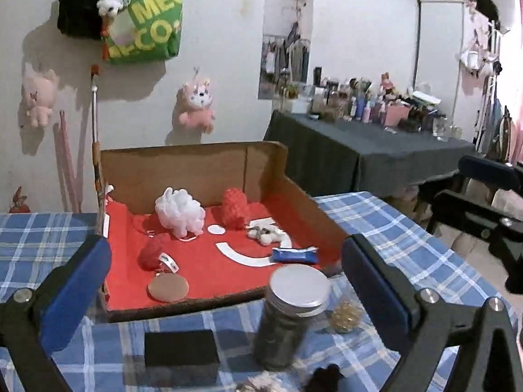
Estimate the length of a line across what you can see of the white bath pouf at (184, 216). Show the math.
Actual size ≈ 9.5 cm
Opposite edges: (161, 196), (202, 233)
Size in pixels = sqrt((202 - 161)^2 + (233 - 196)^2) = 55 px
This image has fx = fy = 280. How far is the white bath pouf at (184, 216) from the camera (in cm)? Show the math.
Depth = focal length * actual size / size in pixels = 280 * 9.5 / 55 = 48.4 cm
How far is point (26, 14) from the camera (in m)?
0.937
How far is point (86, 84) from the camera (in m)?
1.163
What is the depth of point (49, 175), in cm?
125.1
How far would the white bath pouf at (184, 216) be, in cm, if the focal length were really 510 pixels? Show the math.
Depth = focal length * actual size / size in pixels = 510 * 9.5 / 55 = 88.1 cm
